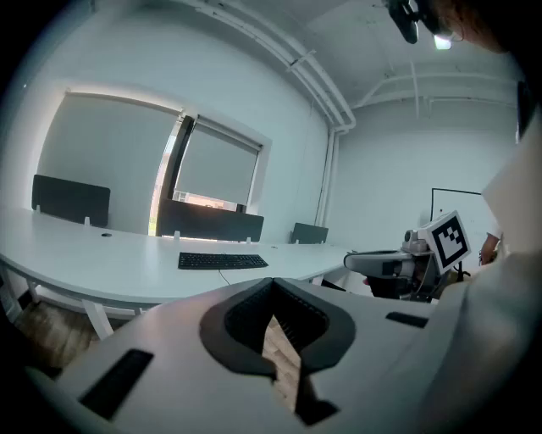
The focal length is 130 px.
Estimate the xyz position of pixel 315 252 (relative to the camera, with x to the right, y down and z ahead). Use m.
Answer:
(0.447, 0.359, 1.208)

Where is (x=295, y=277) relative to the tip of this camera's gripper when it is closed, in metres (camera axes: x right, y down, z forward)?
(0.114, 0.253, 0.484)

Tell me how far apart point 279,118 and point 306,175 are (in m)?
0.751

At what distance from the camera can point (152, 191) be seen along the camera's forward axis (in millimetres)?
723

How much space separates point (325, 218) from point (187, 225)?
174.1cm

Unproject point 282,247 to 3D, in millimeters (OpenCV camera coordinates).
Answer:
(109, 293, 1153)

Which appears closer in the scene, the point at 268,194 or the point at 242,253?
the point at 242,253

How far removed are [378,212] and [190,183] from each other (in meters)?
2.181

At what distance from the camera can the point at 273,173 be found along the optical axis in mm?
1228

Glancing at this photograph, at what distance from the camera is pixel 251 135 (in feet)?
3.653

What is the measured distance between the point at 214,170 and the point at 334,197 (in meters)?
1.734

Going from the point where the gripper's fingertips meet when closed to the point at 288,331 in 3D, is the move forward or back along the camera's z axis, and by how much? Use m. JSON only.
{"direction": "back", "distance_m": 0.031}

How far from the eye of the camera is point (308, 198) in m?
1.647

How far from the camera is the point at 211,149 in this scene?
1.000 meters

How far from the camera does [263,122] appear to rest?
1072mm

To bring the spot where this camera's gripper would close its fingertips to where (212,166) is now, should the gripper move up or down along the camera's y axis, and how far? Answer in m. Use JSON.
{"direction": "up", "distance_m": 0.494}

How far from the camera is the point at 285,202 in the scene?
4.531 ft

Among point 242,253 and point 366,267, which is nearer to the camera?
point 366,267

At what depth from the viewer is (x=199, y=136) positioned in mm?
914

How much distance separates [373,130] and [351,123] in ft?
1.240

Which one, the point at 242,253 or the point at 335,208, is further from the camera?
the point at 335,208

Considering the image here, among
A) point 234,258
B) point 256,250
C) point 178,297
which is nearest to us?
point 178,297

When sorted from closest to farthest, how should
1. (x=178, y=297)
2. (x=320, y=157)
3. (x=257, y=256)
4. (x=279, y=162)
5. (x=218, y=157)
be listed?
(x=178, y=297) → (x=257, y=256) → (x=218, y=157) → (x=279, y=162) → (x=320, y=157)

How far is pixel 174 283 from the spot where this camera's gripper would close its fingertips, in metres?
0.424

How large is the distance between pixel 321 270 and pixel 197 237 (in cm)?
85.2

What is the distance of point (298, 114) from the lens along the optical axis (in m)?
1.350

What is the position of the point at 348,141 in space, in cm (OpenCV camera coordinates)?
(132.4, -127.9, 179.2)
